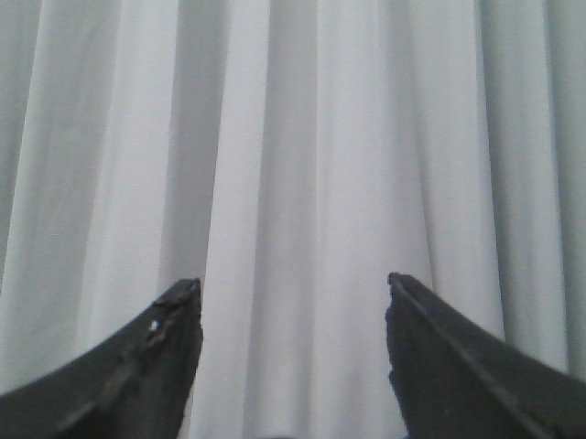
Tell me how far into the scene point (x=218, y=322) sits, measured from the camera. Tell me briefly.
In camera coordinates, point (x=218, y=322) has a depth of 606 millimetres.

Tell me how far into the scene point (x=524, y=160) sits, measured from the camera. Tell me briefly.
In camera coordinates, point (x=524, y=160) has a depth of 635 millimetres.

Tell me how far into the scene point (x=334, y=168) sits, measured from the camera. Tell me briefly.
In camera coordinates, point (x=334, y=168) has a depth of 611 millimetres.

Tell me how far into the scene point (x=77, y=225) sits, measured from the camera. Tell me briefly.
In camera coordinates, point (x=77, y=225) has a depth of 655 millimetres.

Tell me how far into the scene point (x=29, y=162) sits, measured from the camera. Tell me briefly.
In camera coordinates, point (x=29, y=162) has a depth of 625 millimetres.

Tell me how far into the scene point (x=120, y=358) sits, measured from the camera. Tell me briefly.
In camera coordinates, point (x=120, y=358) has a depth of 75 millimetres.

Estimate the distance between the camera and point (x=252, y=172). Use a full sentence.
As far as I can tell, point (x=252, y=172) is 605 millimetres from the camera.

